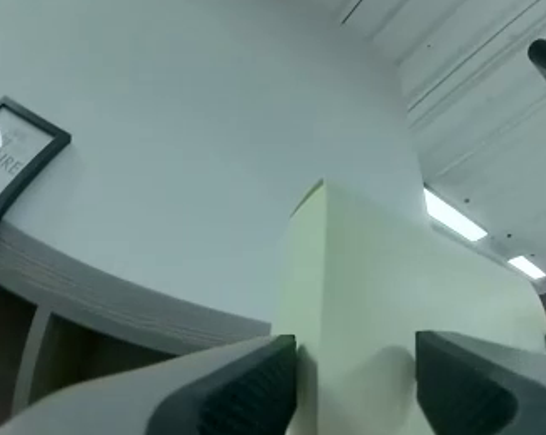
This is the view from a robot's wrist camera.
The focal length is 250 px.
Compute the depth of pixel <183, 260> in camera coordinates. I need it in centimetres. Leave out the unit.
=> 35.1
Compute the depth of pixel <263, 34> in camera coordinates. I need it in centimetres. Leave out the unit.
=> 73.5
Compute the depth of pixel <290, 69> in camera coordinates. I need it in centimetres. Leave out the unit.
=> 70.0
